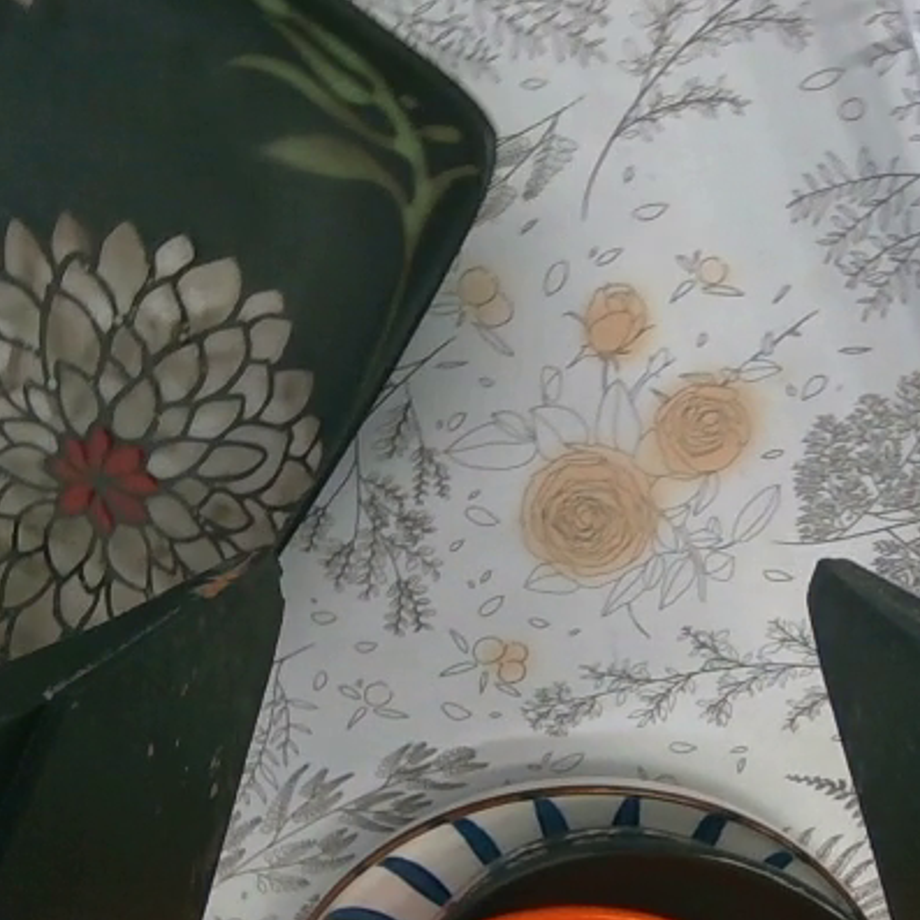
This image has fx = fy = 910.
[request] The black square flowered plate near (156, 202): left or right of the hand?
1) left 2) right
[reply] 1
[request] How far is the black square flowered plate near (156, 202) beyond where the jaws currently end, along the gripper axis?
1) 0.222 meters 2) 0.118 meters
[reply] 2
